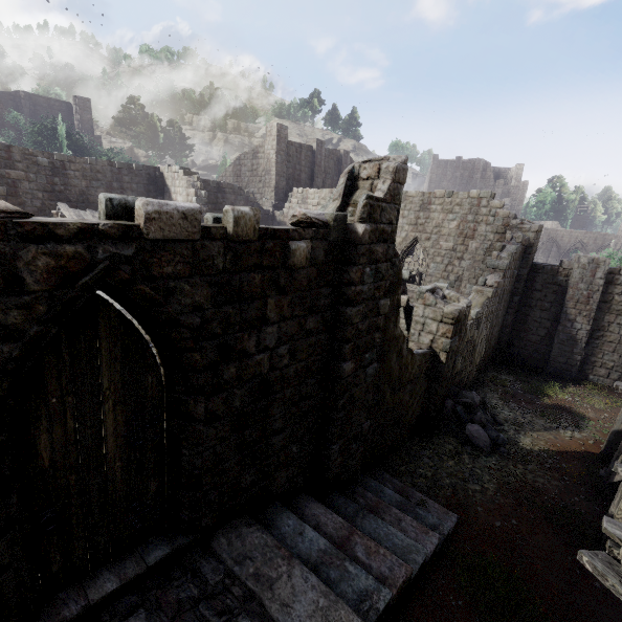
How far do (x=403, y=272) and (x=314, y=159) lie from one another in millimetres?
23600

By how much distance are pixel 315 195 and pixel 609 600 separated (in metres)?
24.7

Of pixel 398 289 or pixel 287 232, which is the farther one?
pixel 398 289

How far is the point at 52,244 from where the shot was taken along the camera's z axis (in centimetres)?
280

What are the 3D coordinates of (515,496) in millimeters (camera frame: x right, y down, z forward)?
(5406, 4889, 8730)

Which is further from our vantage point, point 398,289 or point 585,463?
point 585,463

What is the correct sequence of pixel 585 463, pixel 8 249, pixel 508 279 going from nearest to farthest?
1. pixel 8 249
2. pixel 585 463
3. pixel 508 279

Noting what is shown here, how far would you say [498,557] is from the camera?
6.96 m

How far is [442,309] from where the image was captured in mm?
10423

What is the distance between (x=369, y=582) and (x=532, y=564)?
442cm

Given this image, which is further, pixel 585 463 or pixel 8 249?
pixel 585 463

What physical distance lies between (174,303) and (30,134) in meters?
34.2

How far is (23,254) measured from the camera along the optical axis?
2.67 m

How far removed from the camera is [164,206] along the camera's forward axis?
10.8 feet

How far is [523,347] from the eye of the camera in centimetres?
1878

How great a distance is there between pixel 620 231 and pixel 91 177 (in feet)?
244

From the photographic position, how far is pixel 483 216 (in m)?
18.2

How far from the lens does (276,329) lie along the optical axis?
16.8 feet

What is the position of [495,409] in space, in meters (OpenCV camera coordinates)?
(7.45, 3.97, 13.37)

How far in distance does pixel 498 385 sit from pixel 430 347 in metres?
7.26

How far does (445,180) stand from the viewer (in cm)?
7505

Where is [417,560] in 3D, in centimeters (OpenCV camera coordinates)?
(186, 434, 576)

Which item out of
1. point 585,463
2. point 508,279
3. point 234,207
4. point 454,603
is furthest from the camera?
point 508,279
